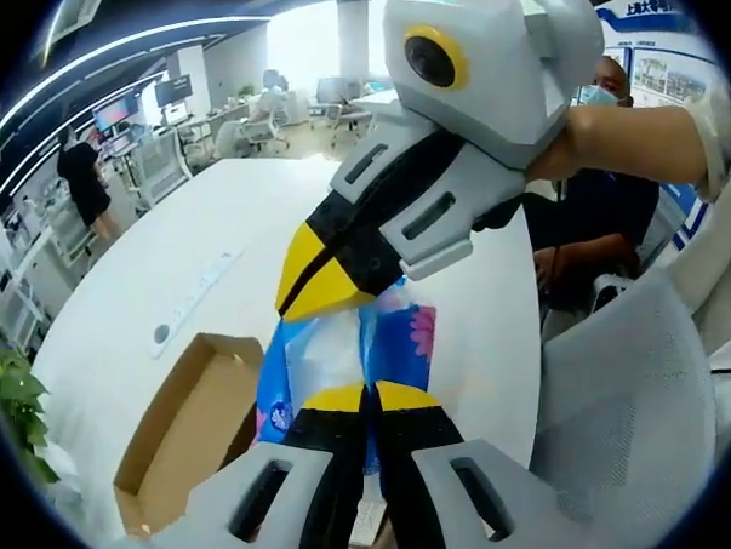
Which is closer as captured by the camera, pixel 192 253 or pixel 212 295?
pixel 212 295

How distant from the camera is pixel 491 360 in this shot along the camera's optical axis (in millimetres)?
311

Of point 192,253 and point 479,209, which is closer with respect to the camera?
point 479,209

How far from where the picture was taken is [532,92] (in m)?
0.053

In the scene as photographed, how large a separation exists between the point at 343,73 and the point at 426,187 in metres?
5.197

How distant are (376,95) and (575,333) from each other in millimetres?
2715

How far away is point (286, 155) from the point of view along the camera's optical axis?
2.986m

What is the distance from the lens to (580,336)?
0.252 metres

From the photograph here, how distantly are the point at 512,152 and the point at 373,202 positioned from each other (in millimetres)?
65

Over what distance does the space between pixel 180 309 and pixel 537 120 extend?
0.531 meters

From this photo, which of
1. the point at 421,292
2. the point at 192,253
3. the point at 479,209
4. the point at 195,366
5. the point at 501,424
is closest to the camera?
the point at 479,209

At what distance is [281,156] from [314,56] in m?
2.732

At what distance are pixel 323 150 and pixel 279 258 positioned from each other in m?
3.048

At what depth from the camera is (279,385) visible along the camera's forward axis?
0.120 m

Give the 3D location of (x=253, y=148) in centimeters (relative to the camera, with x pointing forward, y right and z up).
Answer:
(262.7, -136.6, 151.6)

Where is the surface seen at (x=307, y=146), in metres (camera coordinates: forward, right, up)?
(3.222, -0.831, 1.801)

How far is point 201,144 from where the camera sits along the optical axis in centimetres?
353.9

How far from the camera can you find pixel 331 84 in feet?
10.991

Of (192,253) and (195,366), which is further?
(192,253)

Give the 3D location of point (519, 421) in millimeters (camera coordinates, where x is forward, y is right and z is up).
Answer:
(245, 195, -190)

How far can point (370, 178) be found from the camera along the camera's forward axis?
0.115m

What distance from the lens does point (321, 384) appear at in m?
0.119

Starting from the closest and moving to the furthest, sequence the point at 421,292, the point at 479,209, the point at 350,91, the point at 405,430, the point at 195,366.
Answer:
1. the point at 405,430
2. the point at 479,209
3. the point at 195,366
4. the point at 421,292
5. the point at 350,91
